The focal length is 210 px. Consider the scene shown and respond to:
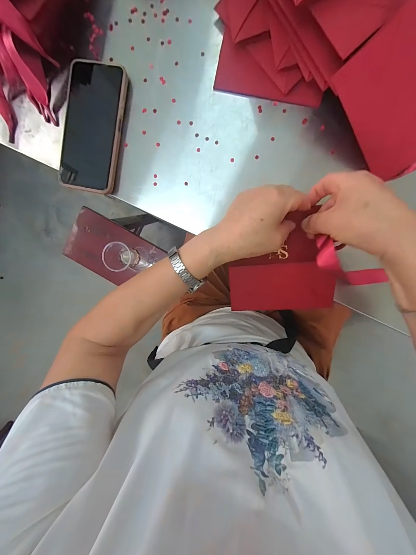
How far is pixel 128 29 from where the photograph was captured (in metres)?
0.283

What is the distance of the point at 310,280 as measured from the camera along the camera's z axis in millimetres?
285

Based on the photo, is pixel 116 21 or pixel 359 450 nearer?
pixel 359 450

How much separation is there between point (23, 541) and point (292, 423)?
20.6 centimetres

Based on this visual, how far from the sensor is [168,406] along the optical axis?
198 millimetres

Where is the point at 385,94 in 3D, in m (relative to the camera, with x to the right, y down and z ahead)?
(0.196, -0.202, 0.231)

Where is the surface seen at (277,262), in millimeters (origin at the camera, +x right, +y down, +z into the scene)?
(97, -21, 292)

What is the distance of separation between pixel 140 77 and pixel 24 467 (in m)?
0.434

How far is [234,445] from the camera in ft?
0.614

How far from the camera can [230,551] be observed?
0.425 ft

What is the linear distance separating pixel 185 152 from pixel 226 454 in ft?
1.136

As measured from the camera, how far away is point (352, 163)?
0.886 feet

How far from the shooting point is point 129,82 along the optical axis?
0.287 m

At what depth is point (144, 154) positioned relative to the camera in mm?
296

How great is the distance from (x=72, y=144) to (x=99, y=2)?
0.598ft

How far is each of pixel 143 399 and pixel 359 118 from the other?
395 millimetres

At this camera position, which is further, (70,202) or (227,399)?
(70,202)

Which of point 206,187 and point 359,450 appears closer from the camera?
point 359,450

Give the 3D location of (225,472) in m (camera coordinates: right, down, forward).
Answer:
(0.013, 0.152, 0.163)

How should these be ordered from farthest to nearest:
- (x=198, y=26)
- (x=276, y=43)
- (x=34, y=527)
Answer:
(x=198, y=26) > (x=276, y=43) > (x=34, y=527)

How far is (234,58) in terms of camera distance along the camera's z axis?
0.869 ft

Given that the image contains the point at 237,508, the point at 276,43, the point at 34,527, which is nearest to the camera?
the point at 34,527
